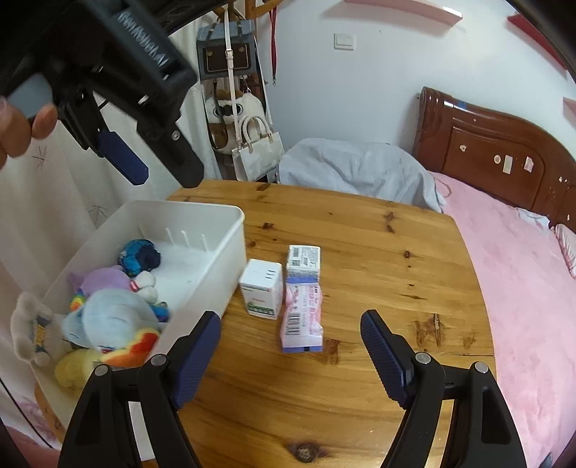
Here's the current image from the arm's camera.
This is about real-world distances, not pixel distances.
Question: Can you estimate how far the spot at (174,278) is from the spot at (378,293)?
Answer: In the real scene, the spot at (378,293) and the spot at (174,278) are separated by 0.273 metres, point to point.

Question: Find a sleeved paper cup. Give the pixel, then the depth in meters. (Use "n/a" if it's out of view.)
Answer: n/a

